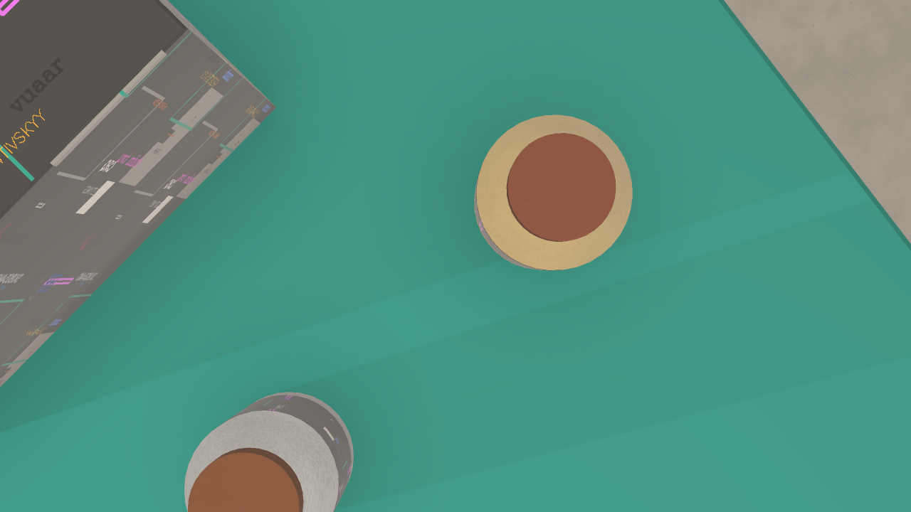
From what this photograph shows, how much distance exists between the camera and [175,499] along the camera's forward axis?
0.609m

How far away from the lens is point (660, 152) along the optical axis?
0.610 metres

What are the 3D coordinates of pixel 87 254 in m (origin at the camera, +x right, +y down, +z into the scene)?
(-0.111, -0.001, 0.539)

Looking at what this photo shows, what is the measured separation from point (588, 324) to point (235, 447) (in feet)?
0.516

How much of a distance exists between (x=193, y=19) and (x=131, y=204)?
103 millimetres

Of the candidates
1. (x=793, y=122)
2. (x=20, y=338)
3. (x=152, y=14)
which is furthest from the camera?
(x=793, y=122)

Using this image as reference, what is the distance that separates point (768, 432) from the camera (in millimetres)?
609

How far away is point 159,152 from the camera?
501 mm

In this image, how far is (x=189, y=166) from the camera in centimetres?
56.2

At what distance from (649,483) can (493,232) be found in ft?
0.431

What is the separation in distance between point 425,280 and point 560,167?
0.419ft

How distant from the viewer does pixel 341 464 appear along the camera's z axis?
54.7 cm

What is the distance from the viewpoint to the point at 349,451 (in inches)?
23.10

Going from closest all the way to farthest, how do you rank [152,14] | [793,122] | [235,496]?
[152,14], [235,496], [793,122]

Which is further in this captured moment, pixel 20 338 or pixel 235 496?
pixel 20 338

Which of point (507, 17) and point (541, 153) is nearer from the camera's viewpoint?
point (541, 153)

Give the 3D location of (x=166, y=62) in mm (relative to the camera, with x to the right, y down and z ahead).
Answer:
(-68, -45, 418)

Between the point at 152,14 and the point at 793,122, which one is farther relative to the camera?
the point at 793,122

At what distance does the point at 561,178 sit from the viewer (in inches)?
19.39

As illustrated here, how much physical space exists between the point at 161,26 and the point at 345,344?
22.0 centimetres

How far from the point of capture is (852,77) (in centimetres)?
146.9

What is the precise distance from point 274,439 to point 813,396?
0.203 metres

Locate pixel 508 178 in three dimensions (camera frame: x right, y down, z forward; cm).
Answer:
(1.5, -2.1, 49.3)
